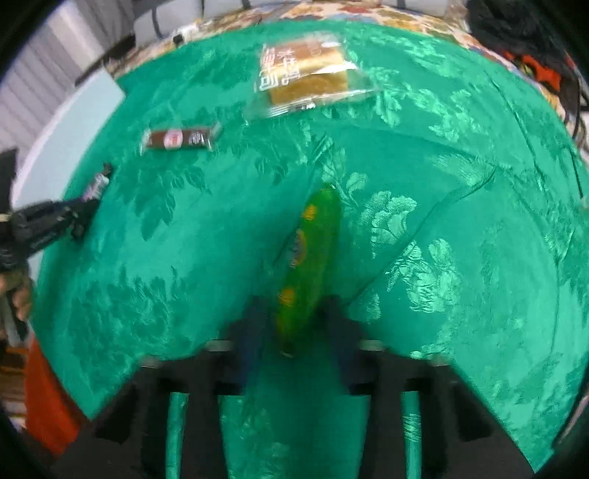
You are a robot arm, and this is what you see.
(1) So how far away from us is the long green snack pack located at (313, 235) in this picture, in centimetres? Digits only.
Solution: 11.8
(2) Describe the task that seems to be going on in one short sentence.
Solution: A gripper seems to be reaching to pick up a long green item from a table covered with a green cloth.
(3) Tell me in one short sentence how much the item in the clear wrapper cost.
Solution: The photo doesn't show a price, so I can't tell what it cost.
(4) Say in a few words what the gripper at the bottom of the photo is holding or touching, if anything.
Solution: Nothing yet, as far as visible
